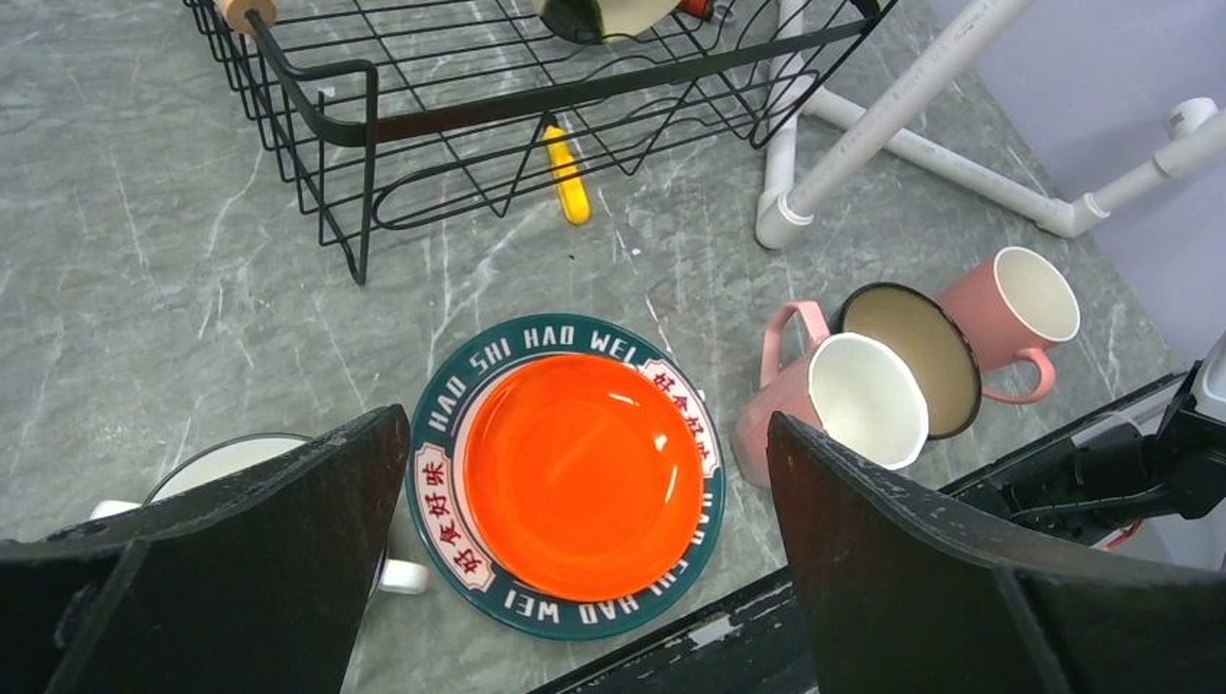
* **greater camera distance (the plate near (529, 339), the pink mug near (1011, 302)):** the pink mug
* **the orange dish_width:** 5.9 in
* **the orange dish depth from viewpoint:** 15.7 in
